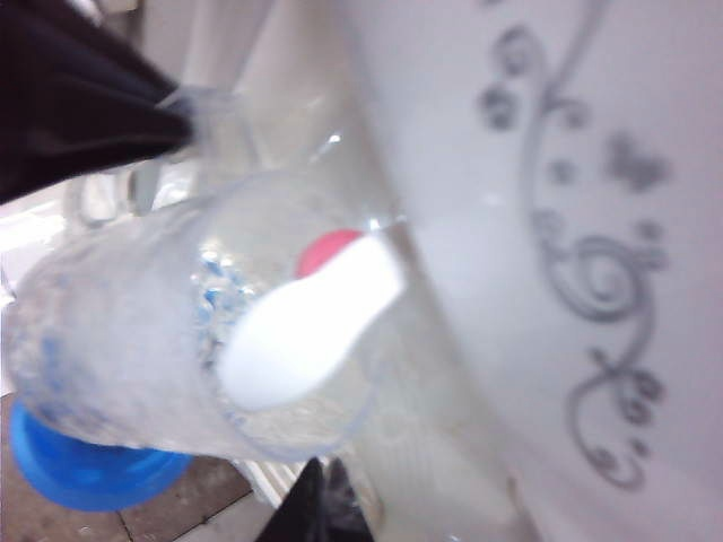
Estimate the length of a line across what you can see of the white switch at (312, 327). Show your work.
True size ~ 2.1 cm
Endpoints: (285, 284), (338, 369)
Size in pixels = sqrt((338 - 285)**2 + (369 - 284)**2) = 100 px
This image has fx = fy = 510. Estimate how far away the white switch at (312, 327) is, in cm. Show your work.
Distance from the camera = focal length * true size / size in pixels = 510 * 2.1 / 100 = 10.7 cm
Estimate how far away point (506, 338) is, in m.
0.089
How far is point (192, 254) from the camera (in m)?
0.117
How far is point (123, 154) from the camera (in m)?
0.134
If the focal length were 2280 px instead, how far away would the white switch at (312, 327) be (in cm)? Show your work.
Distance from the camera = focal length * true size / size in pixels = 2280 * 2.1 / 100 = 47.9 cm
